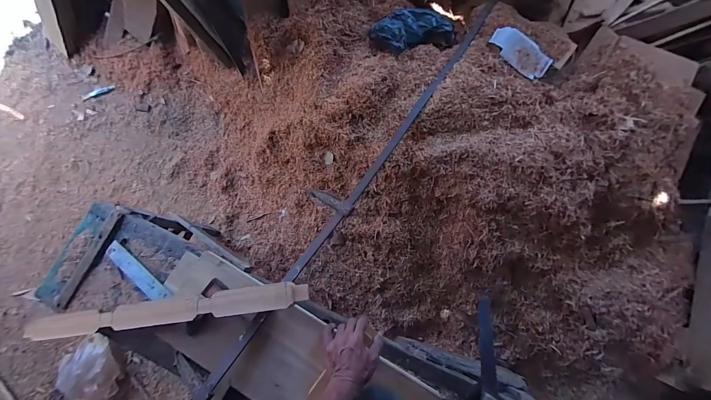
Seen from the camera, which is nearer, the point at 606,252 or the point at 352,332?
the point at 352,332

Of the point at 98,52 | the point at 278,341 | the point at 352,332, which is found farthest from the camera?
the point at 98,52

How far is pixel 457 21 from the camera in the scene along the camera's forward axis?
4.141 ft

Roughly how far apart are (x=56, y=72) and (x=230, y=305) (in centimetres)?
166.5

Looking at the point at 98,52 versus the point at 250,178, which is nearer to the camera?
the point at 250,178

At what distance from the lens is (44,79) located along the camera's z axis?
56.41 inches

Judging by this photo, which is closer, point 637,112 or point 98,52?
point 637,112

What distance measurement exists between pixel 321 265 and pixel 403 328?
366mm

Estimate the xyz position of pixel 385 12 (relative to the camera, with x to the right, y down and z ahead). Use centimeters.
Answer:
(10.2, -64.9, 103.9)

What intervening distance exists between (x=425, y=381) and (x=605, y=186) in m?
0.820

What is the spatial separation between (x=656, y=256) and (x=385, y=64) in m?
1.126

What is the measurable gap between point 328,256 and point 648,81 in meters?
1.219

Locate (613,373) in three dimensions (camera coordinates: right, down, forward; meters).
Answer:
(0.856, 0.577, 0.997)

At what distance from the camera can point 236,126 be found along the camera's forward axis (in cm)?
125.1

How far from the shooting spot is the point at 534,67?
3.356ft

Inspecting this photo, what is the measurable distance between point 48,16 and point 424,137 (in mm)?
1630

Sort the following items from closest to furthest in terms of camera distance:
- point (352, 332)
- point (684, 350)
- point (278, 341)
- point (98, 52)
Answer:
point (352, 332), point (278, 341), point (684, 350), point (98, 52)

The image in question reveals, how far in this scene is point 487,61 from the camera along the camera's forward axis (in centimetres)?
97.6

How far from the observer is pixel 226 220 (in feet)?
4.118

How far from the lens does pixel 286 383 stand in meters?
0.725

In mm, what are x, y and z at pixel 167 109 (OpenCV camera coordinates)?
(-849, -406, 1354)

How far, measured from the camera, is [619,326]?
0.979 m

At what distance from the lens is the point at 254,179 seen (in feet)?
4.021
